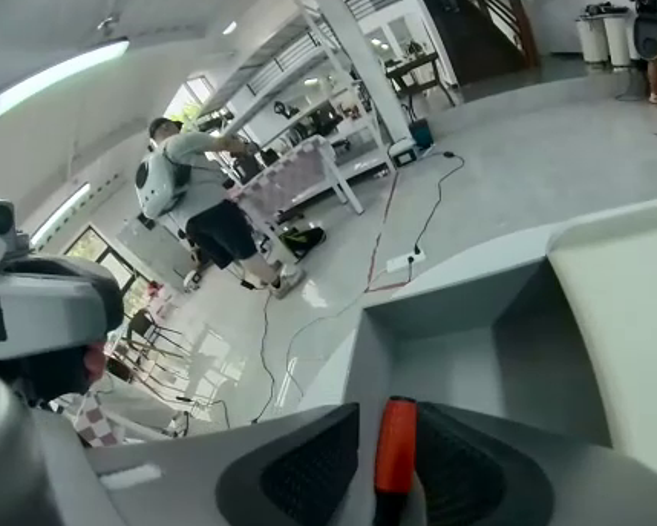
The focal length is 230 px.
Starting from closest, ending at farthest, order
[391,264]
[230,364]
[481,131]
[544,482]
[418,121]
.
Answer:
[544,482], [391,264], [230,364], [481,131], [418,121]

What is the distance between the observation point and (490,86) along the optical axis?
7.315 feet

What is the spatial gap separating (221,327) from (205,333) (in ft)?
1.222

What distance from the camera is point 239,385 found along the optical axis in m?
1.440

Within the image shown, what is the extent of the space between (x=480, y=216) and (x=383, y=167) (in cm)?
169.9

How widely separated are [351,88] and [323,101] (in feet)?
1.065

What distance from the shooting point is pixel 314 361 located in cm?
116.4

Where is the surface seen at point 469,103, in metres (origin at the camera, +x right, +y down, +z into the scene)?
(1.465, -1.886, 2.075)

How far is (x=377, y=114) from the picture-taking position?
2.475 meters

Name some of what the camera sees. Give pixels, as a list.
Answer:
- screwdriver (394, 448)
- open box (452, 359)

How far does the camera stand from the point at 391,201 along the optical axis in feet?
6.273

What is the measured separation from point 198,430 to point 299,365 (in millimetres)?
1057

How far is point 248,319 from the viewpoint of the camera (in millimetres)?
2009

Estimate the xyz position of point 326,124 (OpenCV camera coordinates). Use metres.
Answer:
(-0.094, -2.040, 3.286)

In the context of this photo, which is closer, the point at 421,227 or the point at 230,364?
the point at 421,227

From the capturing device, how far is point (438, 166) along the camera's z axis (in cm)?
190.2

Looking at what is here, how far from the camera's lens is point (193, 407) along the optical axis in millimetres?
1643

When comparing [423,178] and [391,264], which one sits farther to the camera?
[423,178]
